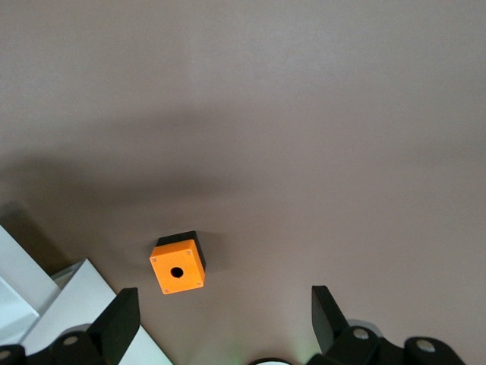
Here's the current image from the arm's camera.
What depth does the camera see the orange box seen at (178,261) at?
48.3cm.

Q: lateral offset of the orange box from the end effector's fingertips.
Left: 9.6cm.

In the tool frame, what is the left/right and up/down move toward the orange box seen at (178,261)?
Left: 9.6cm, down: 10.5cm.

